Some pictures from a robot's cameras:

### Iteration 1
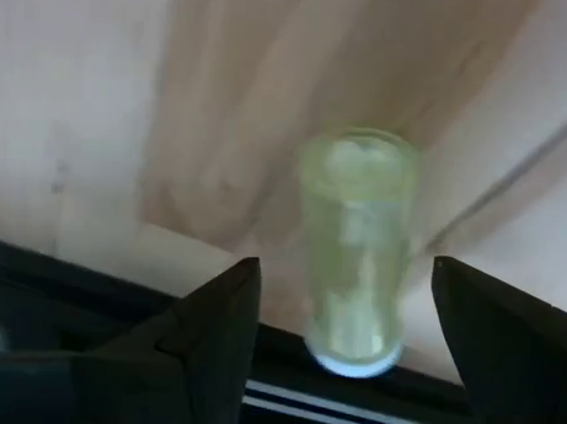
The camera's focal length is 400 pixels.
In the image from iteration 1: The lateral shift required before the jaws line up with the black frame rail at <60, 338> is 8.2cm left.

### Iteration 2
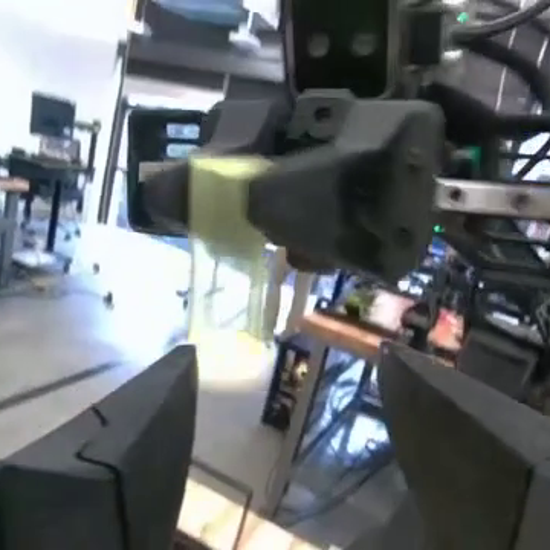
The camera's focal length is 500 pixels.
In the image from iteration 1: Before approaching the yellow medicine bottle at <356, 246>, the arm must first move 0.1cm right and 1.2cm up.
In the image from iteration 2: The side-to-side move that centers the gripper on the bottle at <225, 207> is 1.4cm left.
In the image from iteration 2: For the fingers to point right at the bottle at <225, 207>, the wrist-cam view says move up.
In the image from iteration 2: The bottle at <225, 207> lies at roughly 12.5cm from the camera.
